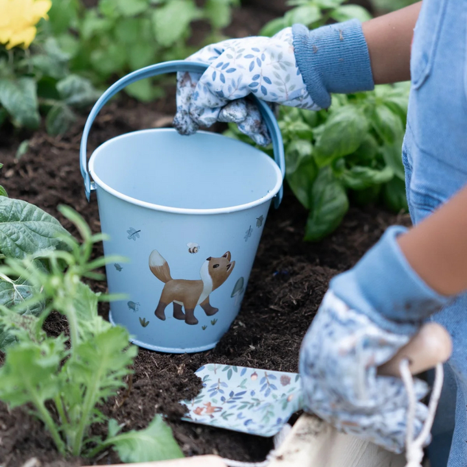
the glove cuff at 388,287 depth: 0.519 metres
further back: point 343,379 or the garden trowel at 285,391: The garden trowel at 285,391
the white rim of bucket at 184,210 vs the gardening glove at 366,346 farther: The white rim of bucket
